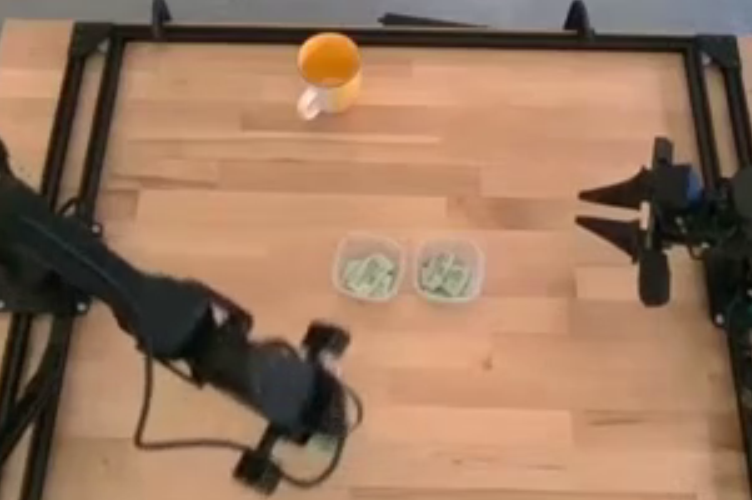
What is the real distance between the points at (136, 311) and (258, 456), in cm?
20.4
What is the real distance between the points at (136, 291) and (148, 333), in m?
0.04
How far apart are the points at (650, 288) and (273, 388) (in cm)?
39.7
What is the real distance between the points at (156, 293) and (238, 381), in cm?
10.8
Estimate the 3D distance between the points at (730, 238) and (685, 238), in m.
0.04
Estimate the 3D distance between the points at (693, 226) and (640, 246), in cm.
7.1
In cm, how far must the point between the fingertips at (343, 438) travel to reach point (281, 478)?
10.9
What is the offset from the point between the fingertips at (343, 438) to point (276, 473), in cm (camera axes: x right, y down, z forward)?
-6.1, 0.1, -9.7
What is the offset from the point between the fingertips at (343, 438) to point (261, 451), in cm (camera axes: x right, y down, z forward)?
-7.8, -1.6, -8.3
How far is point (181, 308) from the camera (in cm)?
72.2
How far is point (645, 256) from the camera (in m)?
0.82
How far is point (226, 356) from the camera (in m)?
0.71
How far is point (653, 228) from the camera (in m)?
0.87
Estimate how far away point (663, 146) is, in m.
0.89
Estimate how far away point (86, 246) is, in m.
0.69
